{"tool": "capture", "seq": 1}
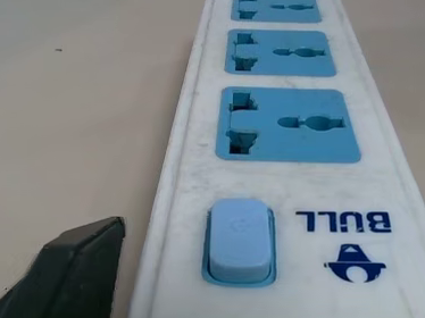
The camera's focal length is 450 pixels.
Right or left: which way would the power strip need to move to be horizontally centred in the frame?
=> Left
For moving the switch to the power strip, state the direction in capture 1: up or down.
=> Down
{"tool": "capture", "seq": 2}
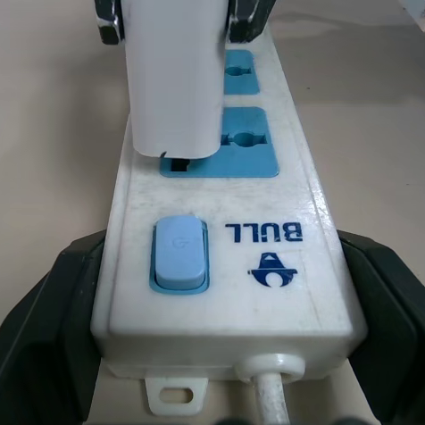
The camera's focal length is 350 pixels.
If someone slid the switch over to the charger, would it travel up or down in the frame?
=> Up
